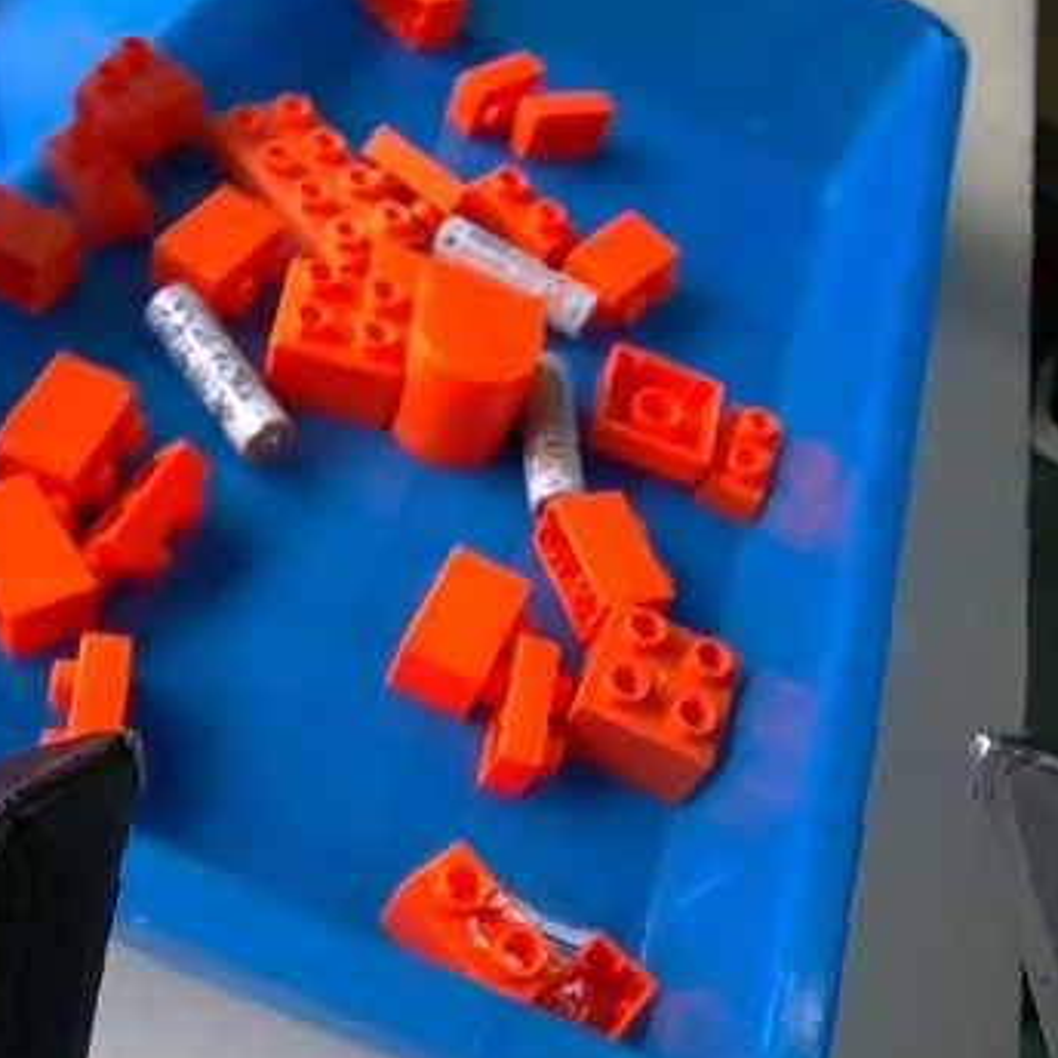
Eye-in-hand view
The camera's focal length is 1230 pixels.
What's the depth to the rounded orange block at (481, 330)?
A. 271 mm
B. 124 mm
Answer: A
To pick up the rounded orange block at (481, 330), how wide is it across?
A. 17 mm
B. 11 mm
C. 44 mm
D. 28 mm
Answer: D
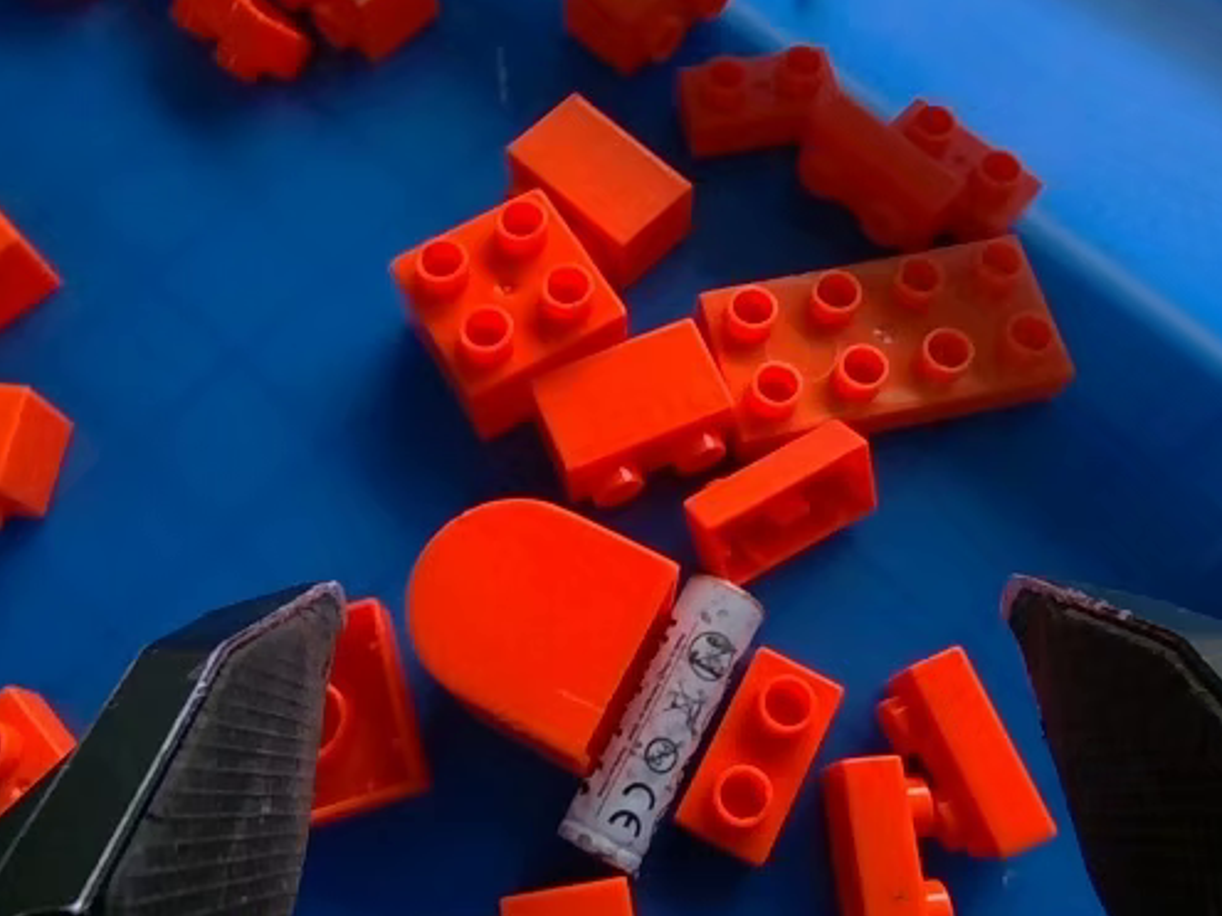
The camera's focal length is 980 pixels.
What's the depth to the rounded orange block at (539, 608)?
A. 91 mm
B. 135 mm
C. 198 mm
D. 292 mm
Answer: B
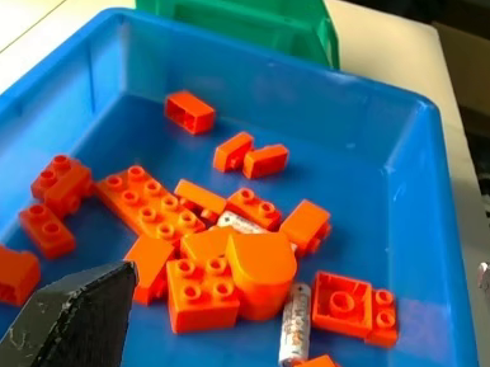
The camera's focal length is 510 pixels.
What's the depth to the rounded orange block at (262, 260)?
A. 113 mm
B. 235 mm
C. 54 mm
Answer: B
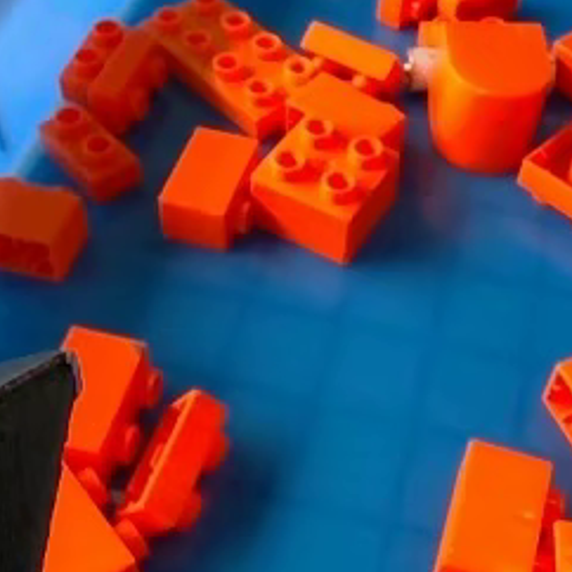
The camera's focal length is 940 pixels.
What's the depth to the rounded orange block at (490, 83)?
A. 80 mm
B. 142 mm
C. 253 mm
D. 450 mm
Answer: C
